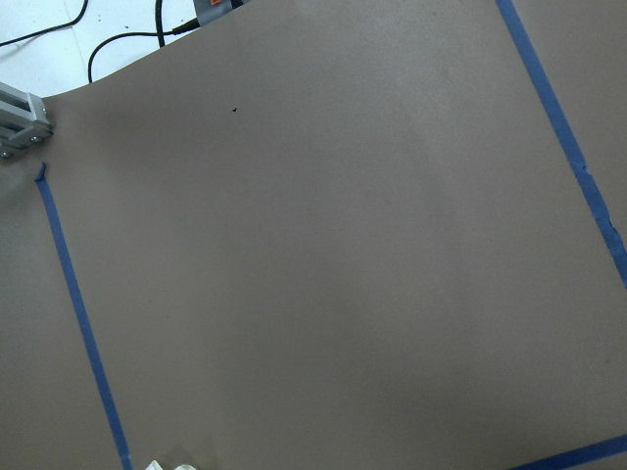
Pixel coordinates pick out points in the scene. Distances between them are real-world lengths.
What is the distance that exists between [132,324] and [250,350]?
10.3 centimetres

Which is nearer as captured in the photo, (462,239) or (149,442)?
(462,239)

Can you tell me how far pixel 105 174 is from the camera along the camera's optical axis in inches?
15.22

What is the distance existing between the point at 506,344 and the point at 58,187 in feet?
1.260

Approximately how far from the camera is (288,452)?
336 millimetres

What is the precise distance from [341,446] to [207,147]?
0.253m

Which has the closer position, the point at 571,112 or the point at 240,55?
the point at 571,112

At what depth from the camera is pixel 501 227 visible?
1.041 ft

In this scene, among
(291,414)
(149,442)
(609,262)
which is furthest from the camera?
(149,442)

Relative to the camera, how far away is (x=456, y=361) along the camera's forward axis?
317 millimetres

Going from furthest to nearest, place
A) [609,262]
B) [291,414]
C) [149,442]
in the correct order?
[149,442], [291,414], [609,262]

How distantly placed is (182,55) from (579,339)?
37.0cm

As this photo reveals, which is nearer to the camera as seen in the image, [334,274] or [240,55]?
[334,274]

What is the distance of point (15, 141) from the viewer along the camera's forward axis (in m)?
0.384

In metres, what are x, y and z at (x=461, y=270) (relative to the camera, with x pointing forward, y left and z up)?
(0.321, -0.104, -0.026)

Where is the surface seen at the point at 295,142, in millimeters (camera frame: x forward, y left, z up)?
(353, 15, 71)

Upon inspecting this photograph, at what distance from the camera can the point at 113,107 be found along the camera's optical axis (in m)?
0.389

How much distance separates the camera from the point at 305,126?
0.353 metres

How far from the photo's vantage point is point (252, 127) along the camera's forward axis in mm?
362

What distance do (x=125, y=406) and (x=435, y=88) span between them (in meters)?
0.348

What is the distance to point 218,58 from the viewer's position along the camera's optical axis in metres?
0.372

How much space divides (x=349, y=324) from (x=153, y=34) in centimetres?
37.4

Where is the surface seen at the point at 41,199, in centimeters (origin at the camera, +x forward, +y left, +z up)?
(39.8, 24.0, 3.0)
